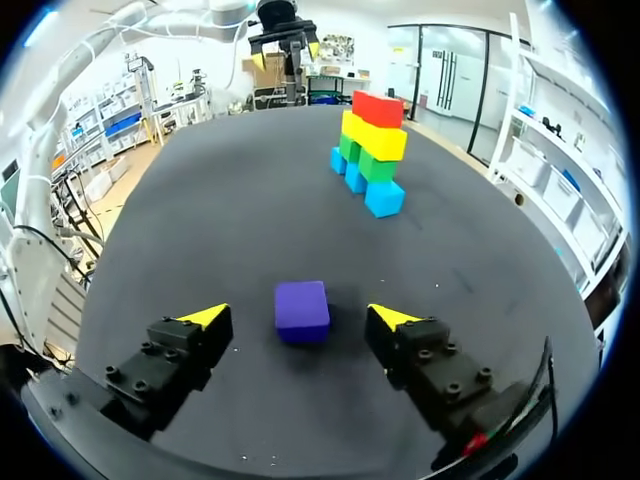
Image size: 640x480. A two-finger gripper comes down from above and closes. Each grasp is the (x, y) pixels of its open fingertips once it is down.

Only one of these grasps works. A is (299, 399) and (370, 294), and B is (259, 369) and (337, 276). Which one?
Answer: B

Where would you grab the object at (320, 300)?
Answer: [[263, 320], [341, 317]]

